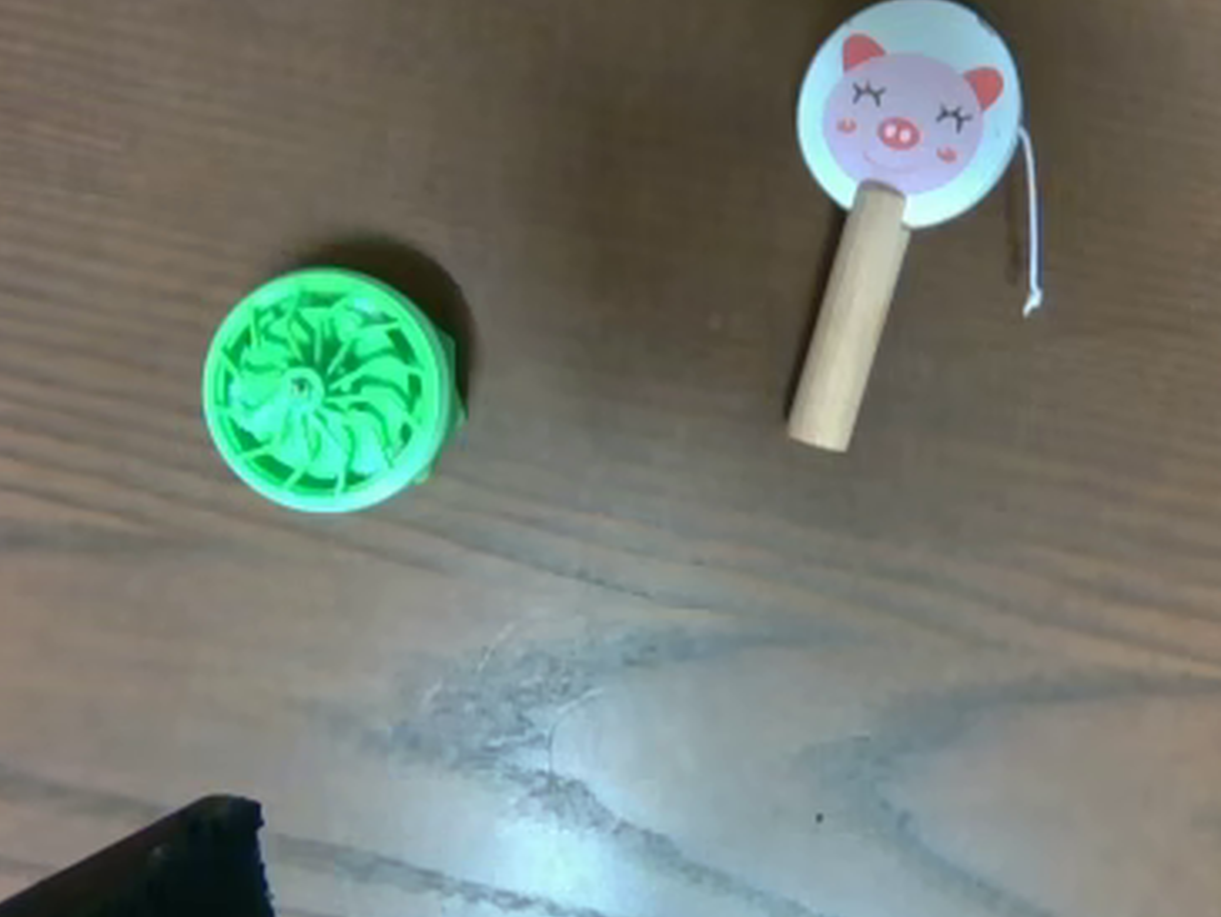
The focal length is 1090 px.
Estimate the white face disc at (908, 118)'s real width, not how big it looks in the image. Use inches. Tell me briefly. -> Roughly 1.9 inches.
Width across the green toy at (336, 409), please. Use inches. Tell me briefly. -> That'd be about 2.1 inches.
What's the depth to the green toy at (336, 409) in inches? Tell me briefly. -> That's 9.0 inches.
i need the depth for the white face disc at (908, 118)
Use inches. Tell me briefly. -> It's roughly 9.4 inches from the lens.
